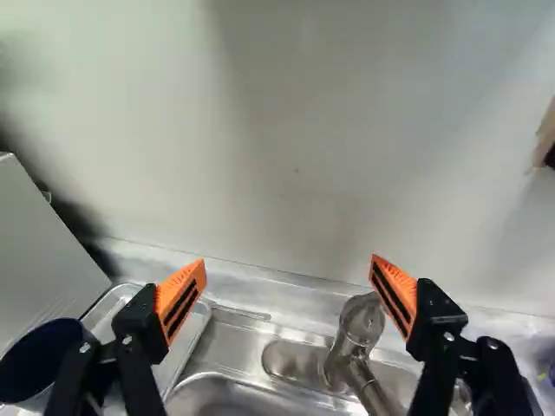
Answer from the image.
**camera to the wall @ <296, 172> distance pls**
0.265 meters

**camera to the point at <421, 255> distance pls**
0.297 meters

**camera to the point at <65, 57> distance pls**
0.240 meters

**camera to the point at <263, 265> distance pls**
0.394 meters

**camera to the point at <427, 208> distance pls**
0.253 meters

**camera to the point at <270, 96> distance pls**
0.219 meters

